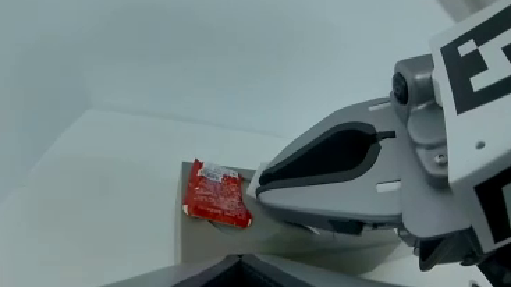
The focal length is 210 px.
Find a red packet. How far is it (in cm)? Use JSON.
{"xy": [215, 194], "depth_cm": 17.9}
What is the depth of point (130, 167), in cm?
29.0
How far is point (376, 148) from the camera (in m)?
0.11
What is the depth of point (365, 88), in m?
0.52
